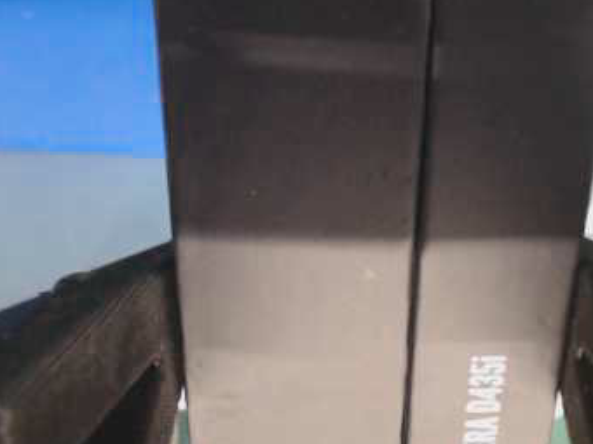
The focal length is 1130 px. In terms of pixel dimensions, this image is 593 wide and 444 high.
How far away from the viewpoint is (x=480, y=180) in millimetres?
136

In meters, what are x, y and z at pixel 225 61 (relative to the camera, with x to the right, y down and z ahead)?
(-0.008, -0.018, 0.127)

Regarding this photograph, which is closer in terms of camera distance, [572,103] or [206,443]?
[572,103]

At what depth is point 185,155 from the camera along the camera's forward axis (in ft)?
0.446

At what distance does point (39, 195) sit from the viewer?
45.7 centimetres

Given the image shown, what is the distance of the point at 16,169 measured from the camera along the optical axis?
45.3 cm

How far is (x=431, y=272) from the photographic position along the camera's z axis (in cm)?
14.4

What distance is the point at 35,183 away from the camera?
45.5cm

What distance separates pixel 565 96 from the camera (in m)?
0.128

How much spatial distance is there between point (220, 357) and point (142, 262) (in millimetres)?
19

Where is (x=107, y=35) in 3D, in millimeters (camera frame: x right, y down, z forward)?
(-68, -67, 413)

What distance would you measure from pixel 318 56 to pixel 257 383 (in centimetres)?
5.1

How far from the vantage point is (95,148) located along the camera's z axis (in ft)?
1.416

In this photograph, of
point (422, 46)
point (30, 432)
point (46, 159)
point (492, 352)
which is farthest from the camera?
point (46, 159)

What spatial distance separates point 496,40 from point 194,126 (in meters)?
0.036

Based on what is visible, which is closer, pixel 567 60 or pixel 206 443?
pixel 567 60

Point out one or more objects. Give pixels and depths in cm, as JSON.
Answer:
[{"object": "box", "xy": [384, 56], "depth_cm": 12.6}]
